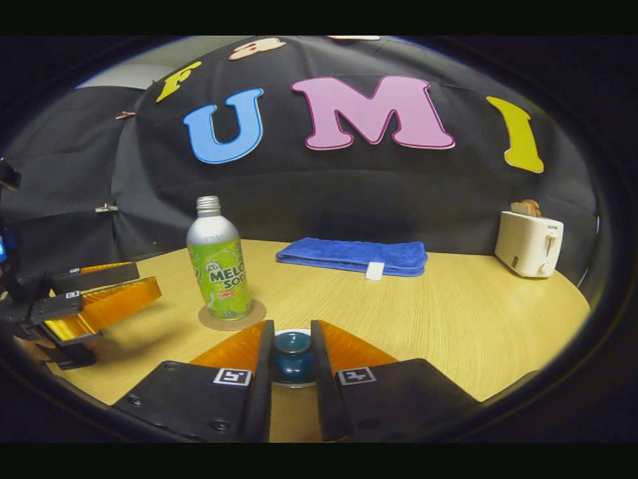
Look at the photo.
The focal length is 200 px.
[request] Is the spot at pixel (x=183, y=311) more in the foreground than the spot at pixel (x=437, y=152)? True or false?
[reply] true
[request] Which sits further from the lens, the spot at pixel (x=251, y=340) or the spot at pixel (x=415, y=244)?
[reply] the spot at pixel (x=415, y=244)
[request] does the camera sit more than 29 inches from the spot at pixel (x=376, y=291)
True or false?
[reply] false
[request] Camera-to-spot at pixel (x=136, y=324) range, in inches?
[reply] 6.7 inches
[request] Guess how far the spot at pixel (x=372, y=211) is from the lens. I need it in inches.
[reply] 19.7 inches
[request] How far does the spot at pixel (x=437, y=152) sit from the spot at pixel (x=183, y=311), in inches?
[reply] 24.7 inches
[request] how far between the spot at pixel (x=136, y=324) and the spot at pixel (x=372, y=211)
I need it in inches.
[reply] 22.4 inches
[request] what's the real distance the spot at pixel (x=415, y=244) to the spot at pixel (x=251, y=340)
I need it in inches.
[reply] 19.5 inches
